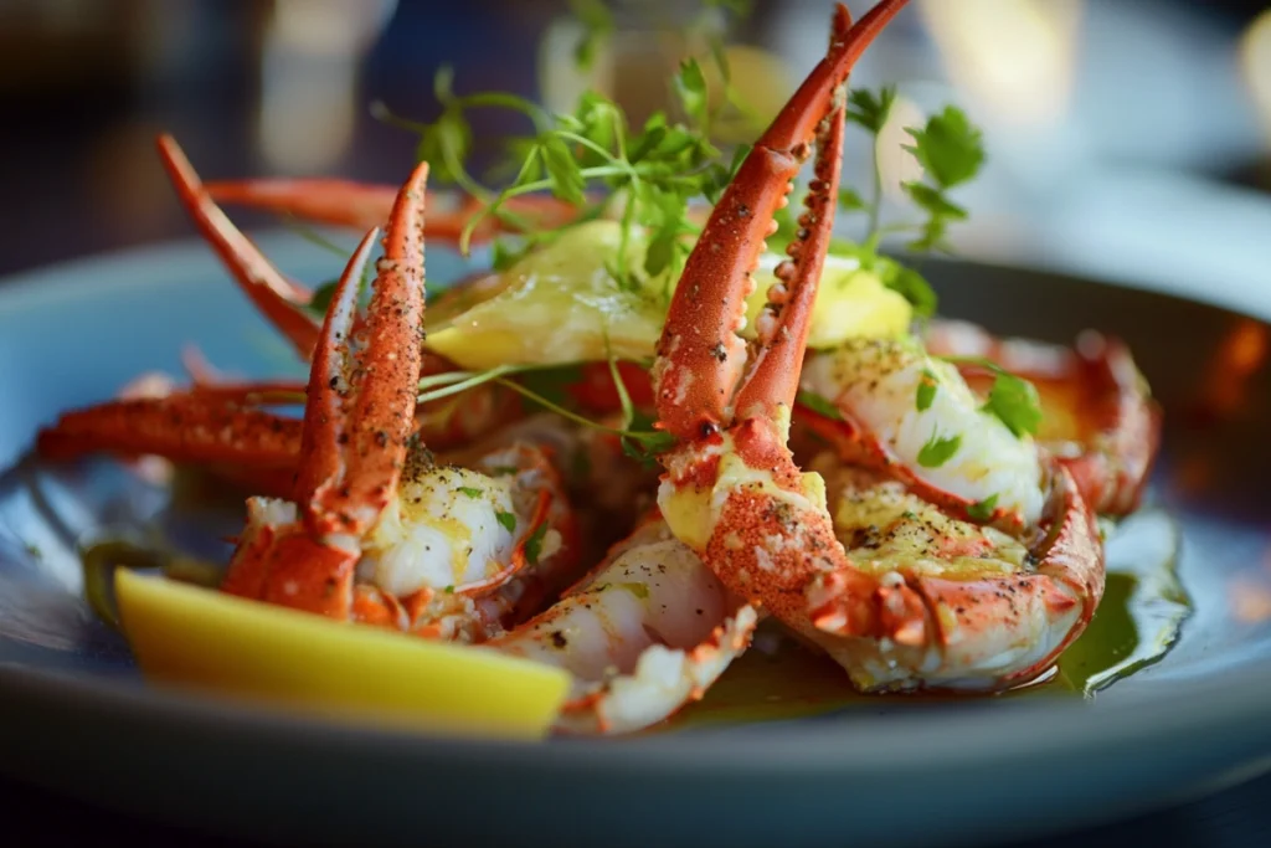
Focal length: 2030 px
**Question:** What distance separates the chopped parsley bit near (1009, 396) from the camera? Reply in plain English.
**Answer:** From the lens, the chopped parsley bit near (1009, 396) is about 13.9 in away.

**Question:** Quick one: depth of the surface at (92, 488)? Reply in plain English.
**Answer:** The surface at (92, 488) sits 16.0 in from the camera.

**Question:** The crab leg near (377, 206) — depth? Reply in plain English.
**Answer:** The crab leg near (377, 206) has a depth from the camera of 17.1 in.

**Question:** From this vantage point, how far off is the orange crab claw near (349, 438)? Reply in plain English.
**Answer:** The orange crab claw near (349, 438) appears at a camera distance of 11.9 in.

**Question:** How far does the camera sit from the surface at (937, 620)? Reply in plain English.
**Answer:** The surface at (937, 620) sits 11.8 in from the camera.

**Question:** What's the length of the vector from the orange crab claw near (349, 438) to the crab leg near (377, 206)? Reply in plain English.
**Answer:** distance from the orange crab claw near (349, 438) to the crab leg near (377, 206) is roughly 5.6 in

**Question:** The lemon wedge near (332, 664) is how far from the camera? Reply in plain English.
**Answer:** The lemon wedge near (332, 664) is at a depth of 10.5 in.

